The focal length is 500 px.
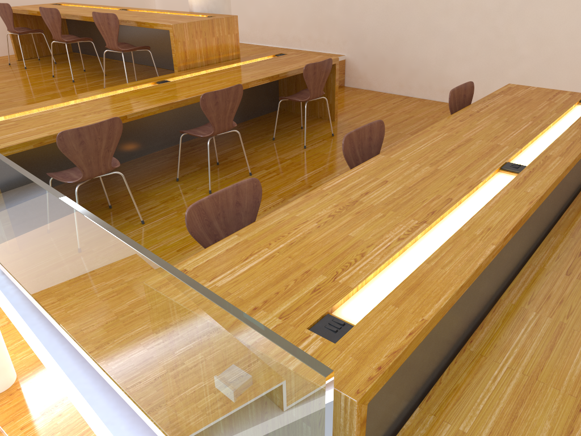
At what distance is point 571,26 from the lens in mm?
4509

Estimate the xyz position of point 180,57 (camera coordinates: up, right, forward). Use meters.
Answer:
(1.37, -0.94, 4.29)

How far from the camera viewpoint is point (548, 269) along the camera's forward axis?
209 cm

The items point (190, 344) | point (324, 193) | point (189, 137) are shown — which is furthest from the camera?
point (189, 137)

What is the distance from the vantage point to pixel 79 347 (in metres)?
2.17

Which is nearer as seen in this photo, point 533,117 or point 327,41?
point 533,117

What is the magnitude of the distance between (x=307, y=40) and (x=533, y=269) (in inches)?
198

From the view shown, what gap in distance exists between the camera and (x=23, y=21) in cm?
614

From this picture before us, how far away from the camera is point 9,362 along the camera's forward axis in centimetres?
587

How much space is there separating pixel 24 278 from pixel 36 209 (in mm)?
735

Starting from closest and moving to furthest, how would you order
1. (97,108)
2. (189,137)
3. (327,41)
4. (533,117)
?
1. (533,117)
2. (97,108)
3. (189,137)
4. (327,41)

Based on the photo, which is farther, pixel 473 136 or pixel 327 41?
pixel 327 41

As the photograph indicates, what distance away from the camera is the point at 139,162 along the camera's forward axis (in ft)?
13.4

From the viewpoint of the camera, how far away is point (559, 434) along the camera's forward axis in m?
1.39

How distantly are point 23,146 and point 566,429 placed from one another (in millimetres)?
2765

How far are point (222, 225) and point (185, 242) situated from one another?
107 cm

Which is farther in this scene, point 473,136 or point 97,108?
point 97,108

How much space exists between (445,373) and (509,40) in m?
4.29

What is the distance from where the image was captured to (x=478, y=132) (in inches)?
107

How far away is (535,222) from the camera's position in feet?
6.99

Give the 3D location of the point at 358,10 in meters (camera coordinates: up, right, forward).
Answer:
(2.39, 0.79, 5.79)

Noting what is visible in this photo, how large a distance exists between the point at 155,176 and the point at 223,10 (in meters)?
2.17

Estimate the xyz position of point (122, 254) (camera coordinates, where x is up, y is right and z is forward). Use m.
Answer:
(-0.11, -0.49, 1.46)
